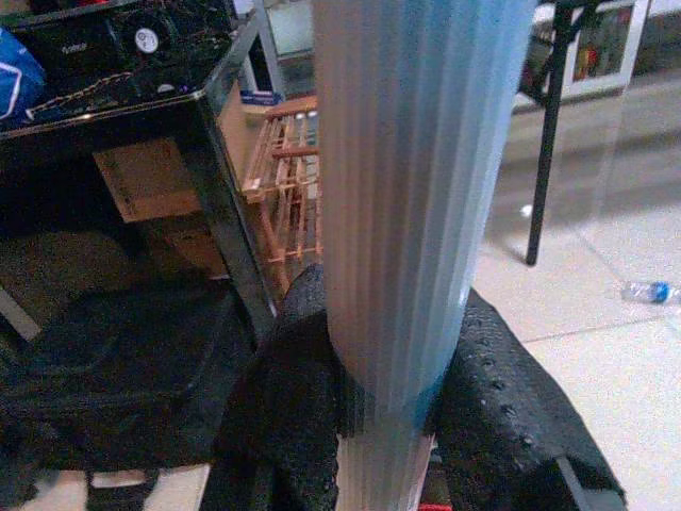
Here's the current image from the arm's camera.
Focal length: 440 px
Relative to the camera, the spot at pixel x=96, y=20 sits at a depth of 104.5 centimetres.
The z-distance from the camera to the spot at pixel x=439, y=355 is 6.4 centimetres.
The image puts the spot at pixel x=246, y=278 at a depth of 103.8 centimetres.
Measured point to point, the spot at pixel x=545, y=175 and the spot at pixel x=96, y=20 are 117.0 centimetres apart.
